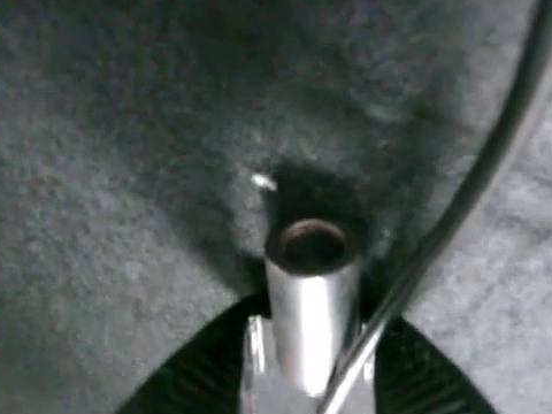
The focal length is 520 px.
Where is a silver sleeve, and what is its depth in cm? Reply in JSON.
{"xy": [307, 286], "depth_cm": 10.2}
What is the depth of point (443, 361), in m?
0.10
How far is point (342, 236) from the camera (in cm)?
10.9
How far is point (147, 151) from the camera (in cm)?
12.1
